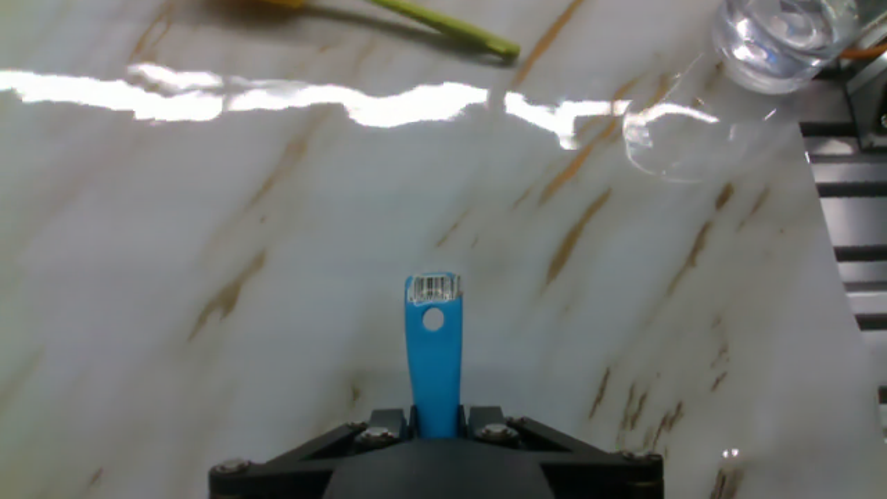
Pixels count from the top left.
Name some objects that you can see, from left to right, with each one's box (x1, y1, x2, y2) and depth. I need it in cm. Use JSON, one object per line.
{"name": "clear glass", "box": [622, 50, 796, 183], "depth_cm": 36.7}
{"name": "clear glass", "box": [712, 0, 861, 94], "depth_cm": 35.8}

